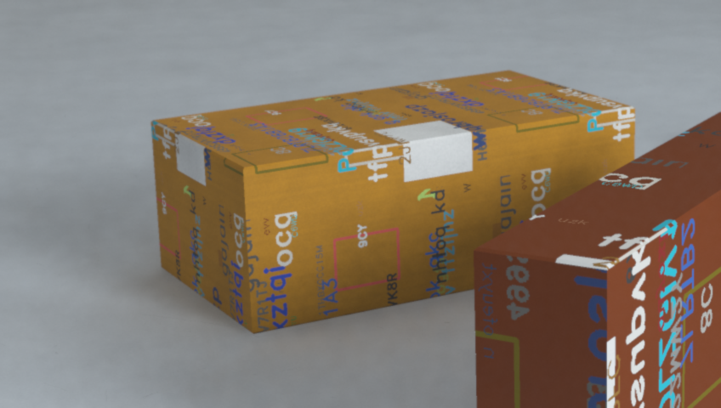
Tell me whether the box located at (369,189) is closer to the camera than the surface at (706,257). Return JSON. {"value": false}
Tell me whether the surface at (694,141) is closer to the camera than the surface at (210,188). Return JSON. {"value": true}
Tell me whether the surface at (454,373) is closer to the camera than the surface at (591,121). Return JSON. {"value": true}
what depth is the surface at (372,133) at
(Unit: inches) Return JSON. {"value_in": 25.5}
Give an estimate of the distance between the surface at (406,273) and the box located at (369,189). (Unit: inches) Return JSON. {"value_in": 1.5}
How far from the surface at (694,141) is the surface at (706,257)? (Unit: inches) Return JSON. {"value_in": 2.8}
